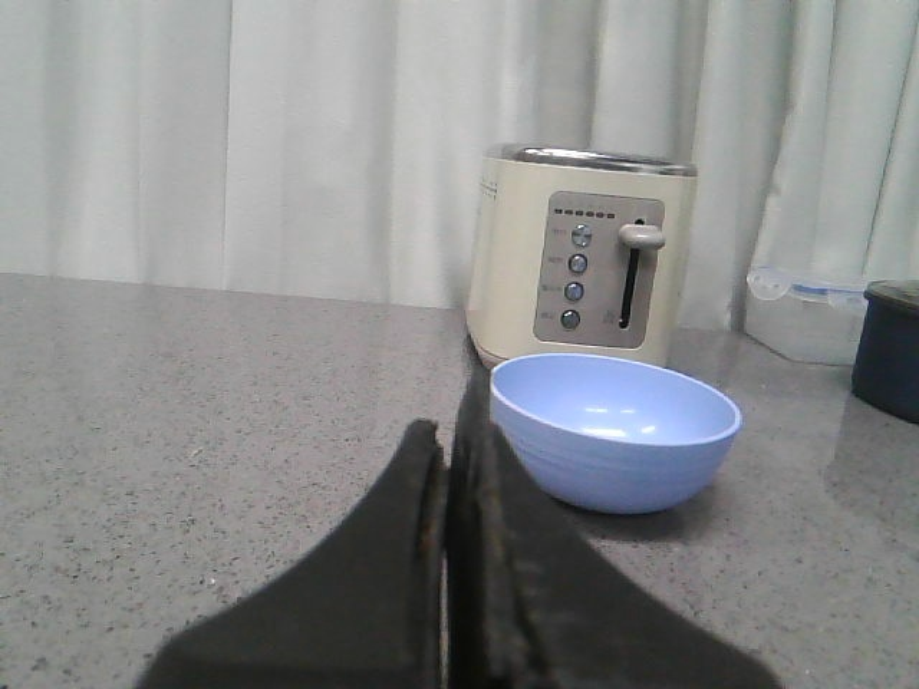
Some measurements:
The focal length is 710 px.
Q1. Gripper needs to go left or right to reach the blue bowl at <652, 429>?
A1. right

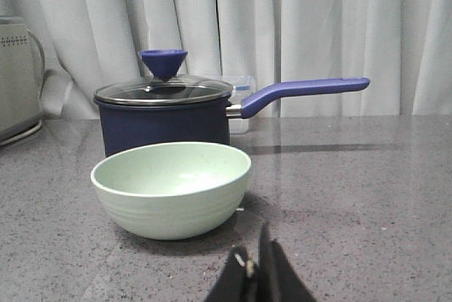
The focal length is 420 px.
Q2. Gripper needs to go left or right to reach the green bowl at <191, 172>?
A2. left

